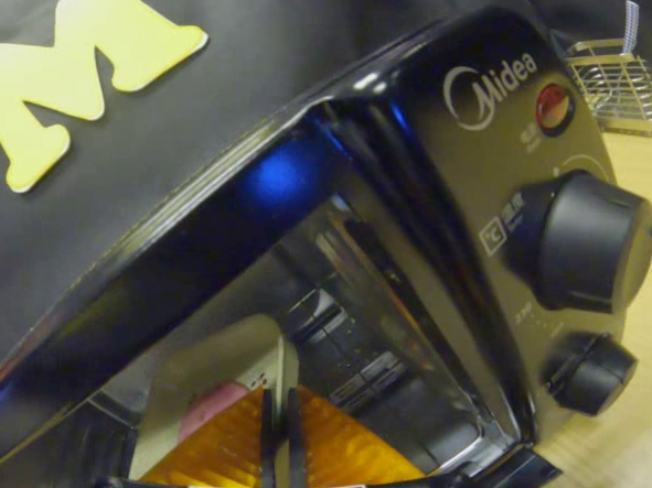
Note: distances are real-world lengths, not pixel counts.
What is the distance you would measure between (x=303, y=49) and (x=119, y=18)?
11.24 inches

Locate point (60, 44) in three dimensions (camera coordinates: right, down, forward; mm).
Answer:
(-372, -346, 331)

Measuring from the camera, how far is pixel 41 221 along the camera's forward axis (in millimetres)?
370

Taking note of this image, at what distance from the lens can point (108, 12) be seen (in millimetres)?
345

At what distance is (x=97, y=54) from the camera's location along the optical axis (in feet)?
1.172

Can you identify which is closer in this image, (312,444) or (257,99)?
(312,444)

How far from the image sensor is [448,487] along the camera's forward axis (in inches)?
2.33

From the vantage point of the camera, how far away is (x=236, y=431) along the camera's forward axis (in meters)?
0.098

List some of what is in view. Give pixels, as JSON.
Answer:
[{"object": "wire mesh holder", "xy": [618, 87]}, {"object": "black electric oven", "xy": [448, 169]}, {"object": "white plate", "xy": [211, 362]}]

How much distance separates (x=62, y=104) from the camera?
0.354m

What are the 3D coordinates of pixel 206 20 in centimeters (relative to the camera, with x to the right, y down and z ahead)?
(-15.5, -37.1, 39.7)

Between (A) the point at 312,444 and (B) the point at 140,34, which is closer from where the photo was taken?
(A) the point at 312,444

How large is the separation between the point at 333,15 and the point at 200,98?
264mm

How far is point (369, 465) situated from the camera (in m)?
0.080

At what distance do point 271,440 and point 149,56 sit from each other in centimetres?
51.6

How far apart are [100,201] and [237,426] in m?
0.420

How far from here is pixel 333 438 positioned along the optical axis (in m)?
0.096
